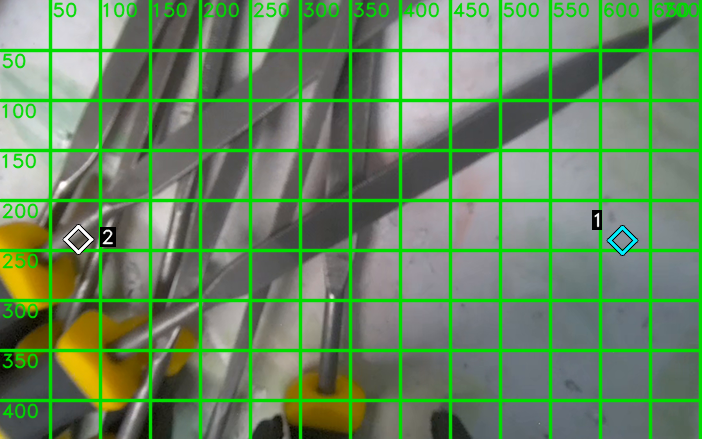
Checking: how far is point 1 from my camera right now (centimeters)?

approx. 8 cm

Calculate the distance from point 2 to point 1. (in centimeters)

approx. 11 cm

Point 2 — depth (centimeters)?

approx. 9 cm

